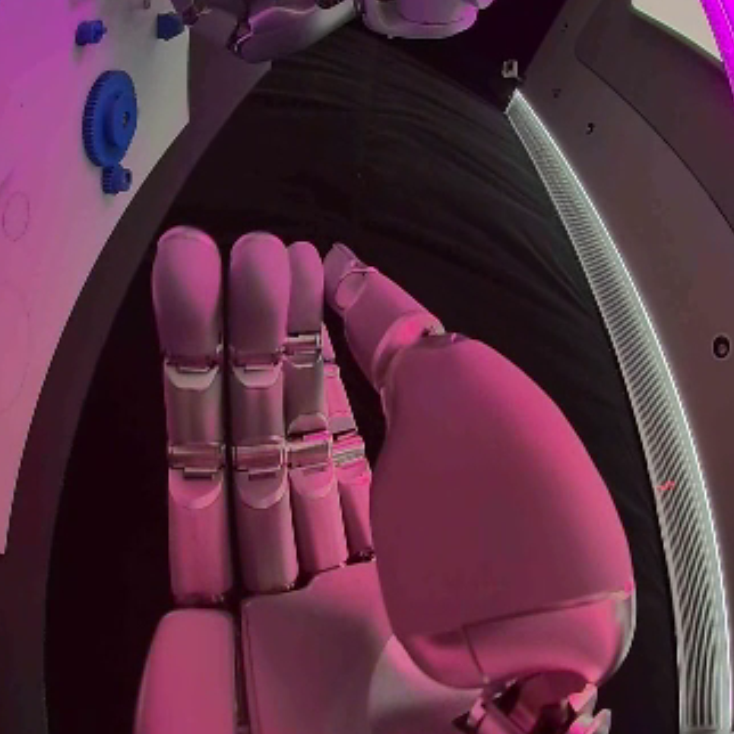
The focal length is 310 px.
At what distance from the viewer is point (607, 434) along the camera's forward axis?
0.907 meters

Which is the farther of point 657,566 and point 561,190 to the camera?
point 561,190

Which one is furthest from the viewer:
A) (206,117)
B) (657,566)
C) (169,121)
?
(657,566)

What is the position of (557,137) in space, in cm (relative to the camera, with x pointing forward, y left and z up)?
(172.9, -134.8, 136.7)

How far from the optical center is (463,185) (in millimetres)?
1282

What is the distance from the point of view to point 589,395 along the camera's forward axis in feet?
3.148

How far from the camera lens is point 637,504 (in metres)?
0.808

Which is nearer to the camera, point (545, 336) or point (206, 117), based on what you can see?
point (206, 117)

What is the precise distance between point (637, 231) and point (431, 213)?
110.9 centimetres

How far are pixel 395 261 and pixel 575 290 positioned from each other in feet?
3.273

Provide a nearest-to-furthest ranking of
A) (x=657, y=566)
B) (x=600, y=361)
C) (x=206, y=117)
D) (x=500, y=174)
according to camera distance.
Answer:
(x=206, y=117)
(x=657, y=566)
(x=600, y=361)
(x=500, y=174)

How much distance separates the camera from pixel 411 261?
0.931 m

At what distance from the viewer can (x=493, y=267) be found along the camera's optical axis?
42.29 inches

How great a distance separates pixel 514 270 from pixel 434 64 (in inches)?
79.39

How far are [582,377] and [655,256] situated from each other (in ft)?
2.291

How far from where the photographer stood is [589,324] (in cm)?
117.6

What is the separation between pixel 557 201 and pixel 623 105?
685mm

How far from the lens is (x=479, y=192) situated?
4.296ft

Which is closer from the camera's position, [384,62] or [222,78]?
[222,78]

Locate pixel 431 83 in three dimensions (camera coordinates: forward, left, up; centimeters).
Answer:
(186.6, -43.5, 168.1)

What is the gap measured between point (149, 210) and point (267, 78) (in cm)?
130.8

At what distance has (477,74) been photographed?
212.9 cm

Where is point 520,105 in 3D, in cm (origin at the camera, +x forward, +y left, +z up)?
(210.7, -129.5, 186.0)
